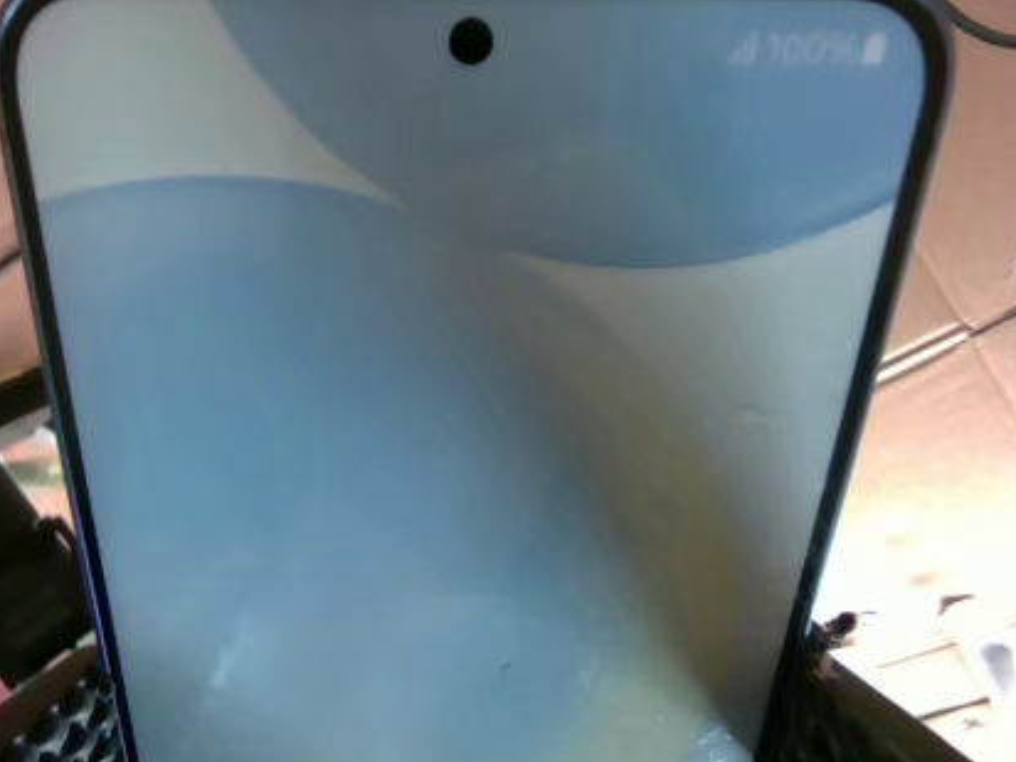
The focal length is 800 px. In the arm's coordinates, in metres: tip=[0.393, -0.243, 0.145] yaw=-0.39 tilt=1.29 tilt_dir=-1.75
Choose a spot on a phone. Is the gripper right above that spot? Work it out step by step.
Phone: at (469, 220)
Where the gripper would land: (406, 689)
Error right in the picture ≈ 0.035 m
Error up in the picture ≈ 0.021 m
Picture right, in the arm's axes = (cos(yaw), sin(yaw)) = (cos(-0.39), sin(-0.39)) = (0.925, -0.380)
Picture up, in the arm's axes = (-sin(yaw), cos(yaw)) = (0.380, 0.925)
Move = error right · picture right + error up · picture up = 0.035 · (0.925, -0.380) + 0.021 · (0.380, 0.925) = (0.040, 0.006) m
Target = tip + move = (0.393, -0.243) + (0.040, 0.006) = (0.433, -0.237) m
Length of the move = √(0.040² + 0.006²) = 0.040 m
Lined up (within 0.02 m)? 0.040 ≥ 0.02, so no
